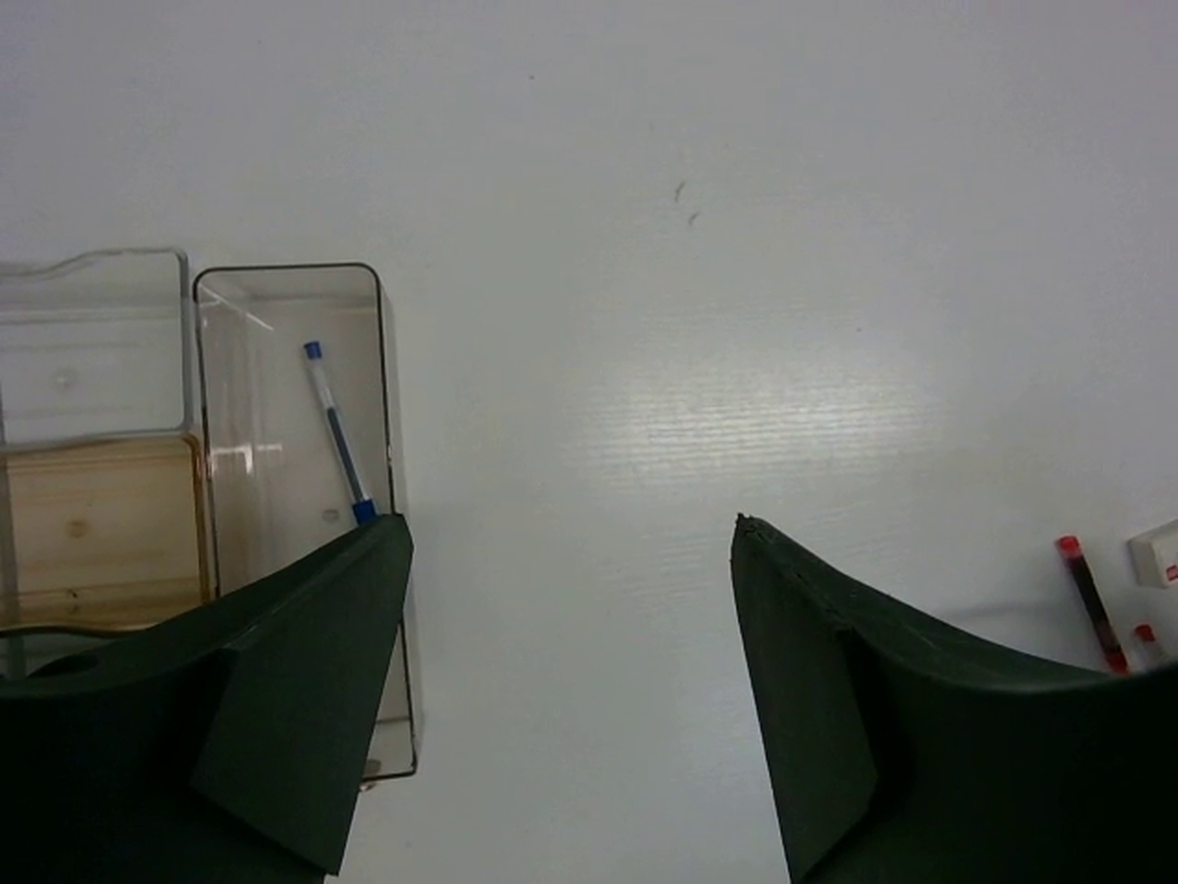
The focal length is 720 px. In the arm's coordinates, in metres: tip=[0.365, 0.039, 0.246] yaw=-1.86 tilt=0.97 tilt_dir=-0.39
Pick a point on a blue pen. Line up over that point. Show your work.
Blue pen: pixel (335, 424)
Spot straight below the gripper: (519, 517)
Offset right in the picture ≈ -0.093 m
Offset up in the picture ≈ 0.047 m
Picture right, in the arm's axes = (cos(yaw), sin(yaw)) = (cos(-1.86), sin(-1.86)) = (-0.285, -0.958)
Picture up, in the arm's axes = (-sin(yaw), cos(yaw)) = (0.958, -0.285)
Move = offset right × picture right + offset up × picture up = -0.093 × (-0.285, -0.958) + 0.047 × (0.958, -0.285) = (0.072, 0.076) m
Goal = tip + move = (0.365, 0.039) + (0.072, 0.076) = (0.437, 0.115) m
Length of the move = √(0.072² + 0.076²) = 0.105 m
Lined up to begin with (within 0.02 m)? 0.105 ≥ 0.02, so no
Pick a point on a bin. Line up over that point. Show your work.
Bin: pixel (286, 275)
Spot straight below the gripper: (519, 517)
Offset right in the picture ≈ -0.120 m
Offset up in the picture ≈ 0.124 m
Picture right, in the arm's axes = (cos(yaw), sin(yaw)) = (cos(-1.86), sin(-1.86)) = (-0.285, -0.958)
Picture up, in the arm's axes = (-sin(yaw), cos(yaw)) = (0.958, -0.285)
Move = offset right × picture right + offset up × picture up = -0.120 × (-0.285, -0.958) + 0.124 × (0.958, -0.285) = (0.153, 0.080) m
Goal = tip + move = (0.365, 0.039) + (0.153, 0.080) = (0.518, 0.119) m
Length of the move = √(0.153² + 0.080²) = 0.173 m
Lined up to begin with (within 0.02 m)? 0.173 ≥ 0.02, so no
